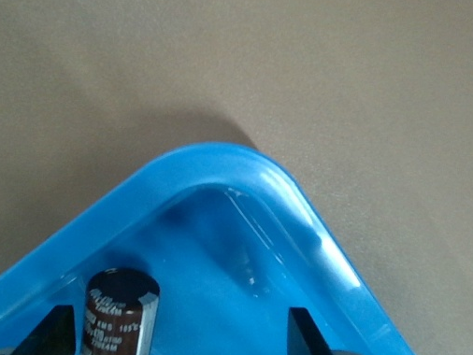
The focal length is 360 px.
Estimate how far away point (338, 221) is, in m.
0.16
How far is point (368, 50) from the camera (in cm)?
13.9
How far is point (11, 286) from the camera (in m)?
0.13
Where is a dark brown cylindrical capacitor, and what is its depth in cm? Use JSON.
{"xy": [122, 295], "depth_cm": 14.0}
